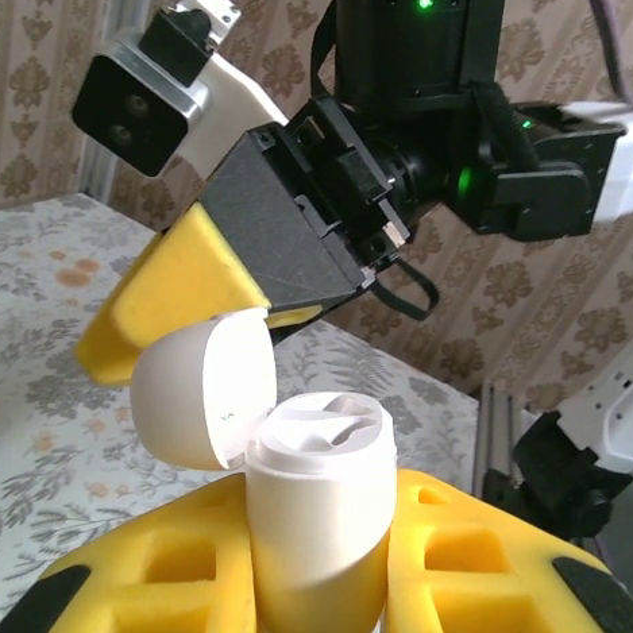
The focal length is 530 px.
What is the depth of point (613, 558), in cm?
57.9
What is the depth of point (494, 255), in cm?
73.9
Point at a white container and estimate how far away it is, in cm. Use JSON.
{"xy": [315, 454], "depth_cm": 6.4}
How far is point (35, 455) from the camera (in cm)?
41.8
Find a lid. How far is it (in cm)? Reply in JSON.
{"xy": [204, 382], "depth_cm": 6.5}
